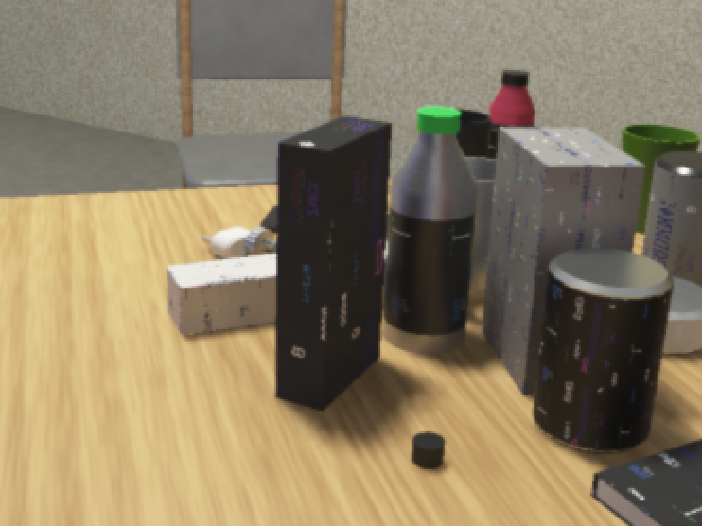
Q1. Is distance camera to the spot at pixel (195, 309) smaller than 100 cm?
[A] No [B] Yes
A1. [B]

Q2. camera to the bottle @ (430, 241) longer than camera to the can @ (693, 216)?
[A] No [B] Yes
A2. [A]

Q3. How far does the spot at pixel (356, 313) lie from the point of view of this shot?
[A] 42.8 cm [B] 64.0 cm
A3. [B]

Q4. Need depth of the spot at pixel (290, 199) from the camera.
[A] 85.7 cm [B] 126.2 cm [C] 58.2 cm [D] 39.5 cm
A4. [C]

Q5. How far away from the viewer does the spot at pixel (629, 489) sit?
[A] 472.9 cm [B] 227.4 cm [C] 52.5 cm [D] 109.3 cm
A5. [C]

